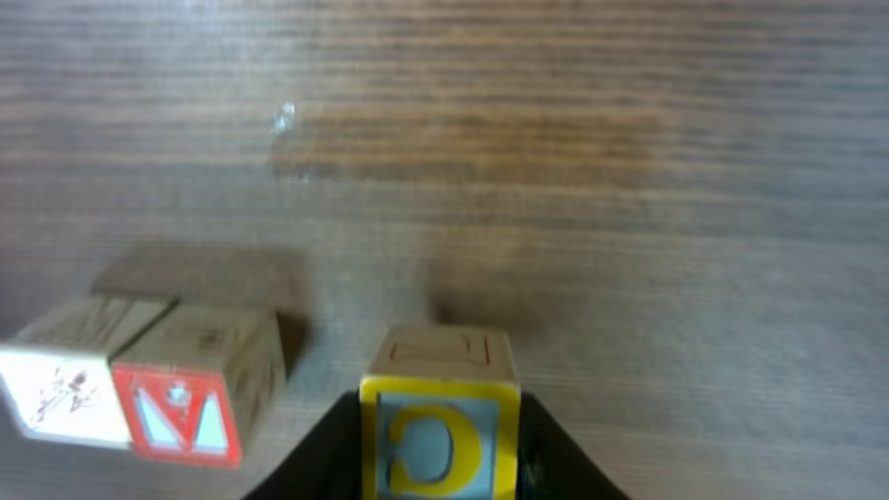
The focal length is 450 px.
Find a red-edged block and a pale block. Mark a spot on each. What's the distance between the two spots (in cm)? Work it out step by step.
Red-edged block: pixel (177, 407), depth ≈ 11.0 cm
Pale block: pixel (60, 393), depth ≈ 11.1 cm
Difference in the image plane ≈ 3.0 cm
Depth difference = 11.1 - 11.0 = 0.1 cm
Straight-line distance = √(difference in the image plane² + depth difference²) = √(3.0² + 0.1²) = 3.0 cm
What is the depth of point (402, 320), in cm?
12.8
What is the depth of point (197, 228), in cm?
12.2
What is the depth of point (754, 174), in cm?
10.4
